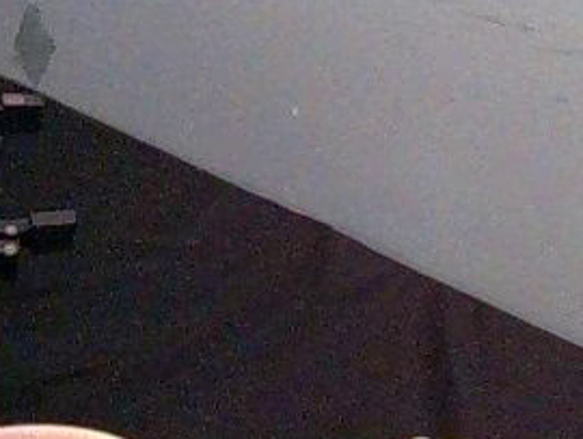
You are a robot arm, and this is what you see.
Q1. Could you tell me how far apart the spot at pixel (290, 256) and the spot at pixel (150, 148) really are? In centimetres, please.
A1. 21 centimetres or so.

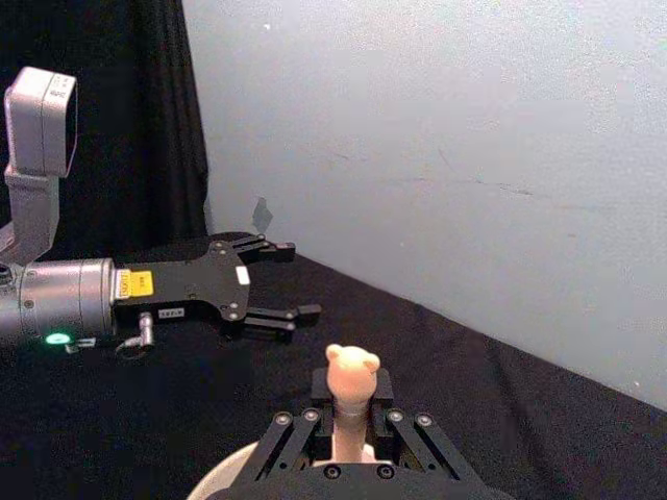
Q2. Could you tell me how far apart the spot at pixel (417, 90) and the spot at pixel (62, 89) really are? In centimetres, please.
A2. 39 centimetres or so.

